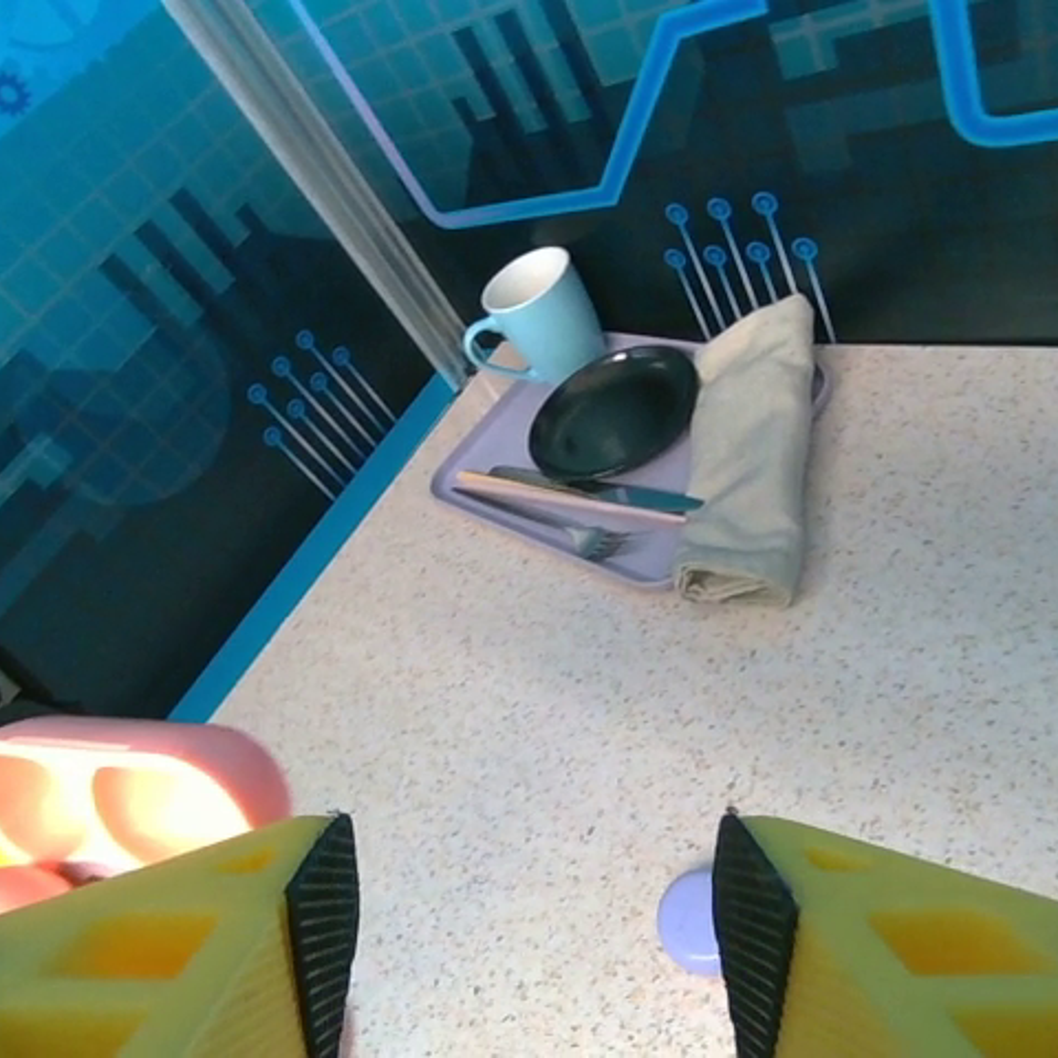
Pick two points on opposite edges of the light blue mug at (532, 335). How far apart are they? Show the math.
Physical size ≈ 11.0 cm
Opposite edges: (501, 273), (557, 385)
Size in pixels = √((557 − 501)² + (385 − 273)²) = 125 px
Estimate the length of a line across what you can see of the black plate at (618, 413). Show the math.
Physical size ≈ 15.0 cm
Opposite edges: (532, 462), (696, 371)
Size in pixels = √((696 − 532)² + (462 − 371)²) = 188 px
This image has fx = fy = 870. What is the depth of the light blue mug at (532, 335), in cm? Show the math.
Distance = focal length × physical size / size in pixels = 870 × 11.0 / 125 = 76.6 cm
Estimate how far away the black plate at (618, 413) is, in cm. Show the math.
Distance = focal length × physical size / size in pixels = 870 × 15.0 / 188 = 69.4 cm
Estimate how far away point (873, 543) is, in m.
0.53
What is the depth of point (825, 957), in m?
0.06
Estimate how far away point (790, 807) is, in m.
0.45
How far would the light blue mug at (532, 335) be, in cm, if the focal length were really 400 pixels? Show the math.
Distance = focal length × physical size / size in pixels = 400 × 11.0 / 125 = 35.2 cm
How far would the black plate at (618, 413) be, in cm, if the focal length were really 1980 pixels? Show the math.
Distance = focal length × physical size / size in pixels = 1980 × 15.0 / 188 = 158.0 cm
